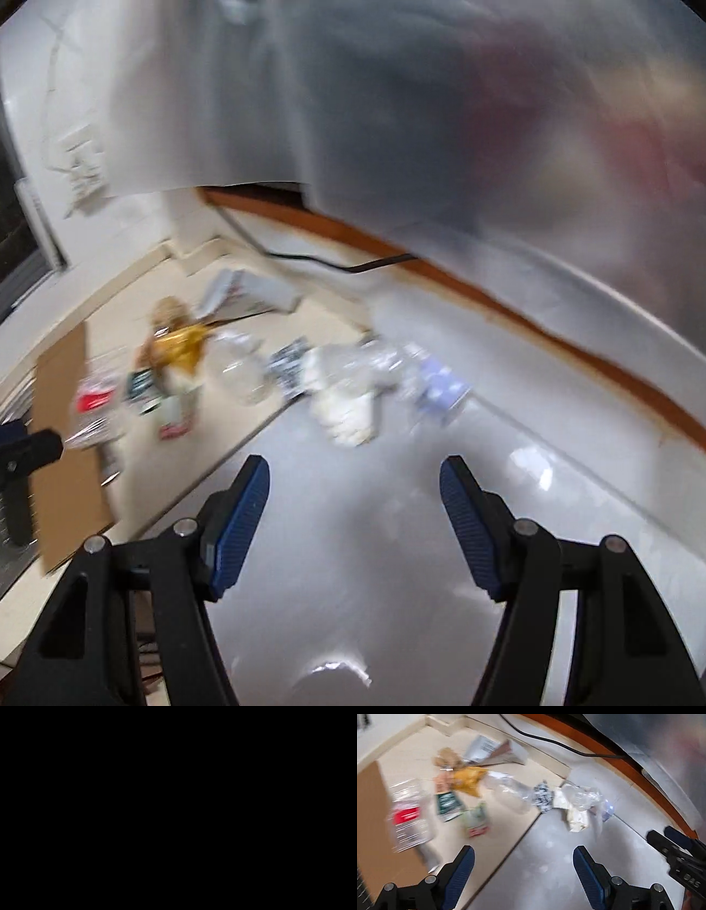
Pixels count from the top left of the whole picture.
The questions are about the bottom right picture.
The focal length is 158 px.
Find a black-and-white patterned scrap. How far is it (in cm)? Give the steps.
Location: (543, 795)
Edges: (534, 786), (550, 809)
Span in pixels = sqrt((550 - 534)^2 + (809 - 786)^2) = 28 px
True span ≈ 6.0 cm
Depth = focal length * true span / span in pixels = 158 * 6.0 / 28 = 33.9 cm
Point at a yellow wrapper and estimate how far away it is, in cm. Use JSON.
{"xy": [469, 779], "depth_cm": 29.8}
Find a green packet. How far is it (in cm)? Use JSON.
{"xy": [447, 803], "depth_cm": 27.0}
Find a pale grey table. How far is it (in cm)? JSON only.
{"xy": [548, 879], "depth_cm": 26.2}
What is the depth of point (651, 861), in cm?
30.9
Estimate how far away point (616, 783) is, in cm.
31.0
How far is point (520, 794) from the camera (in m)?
0.348
